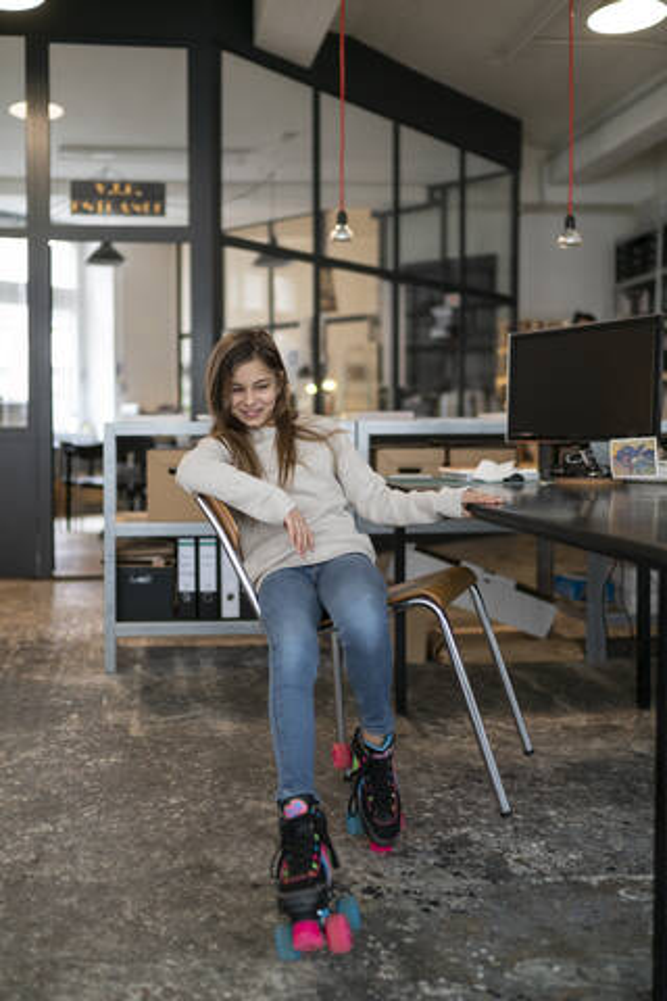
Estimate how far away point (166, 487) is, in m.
3.273
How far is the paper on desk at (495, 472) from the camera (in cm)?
253.7
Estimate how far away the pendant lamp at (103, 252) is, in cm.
809.4
